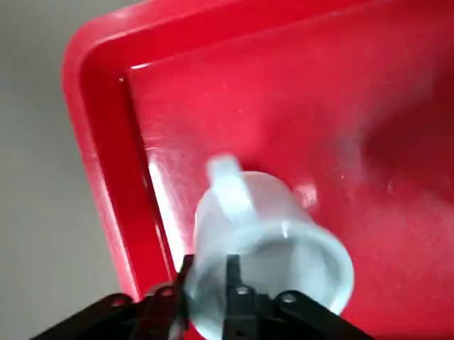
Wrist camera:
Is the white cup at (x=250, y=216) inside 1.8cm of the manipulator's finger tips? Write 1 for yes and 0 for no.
0
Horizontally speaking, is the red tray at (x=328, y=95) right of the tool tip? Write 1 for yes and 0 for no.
1
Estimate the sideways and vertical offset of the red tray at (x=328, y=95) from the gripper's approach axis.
The gripper should go 70mm to the right and 99mm up.
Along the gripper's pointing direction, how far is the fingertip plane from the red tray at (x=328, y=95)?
I'd say 22mm.
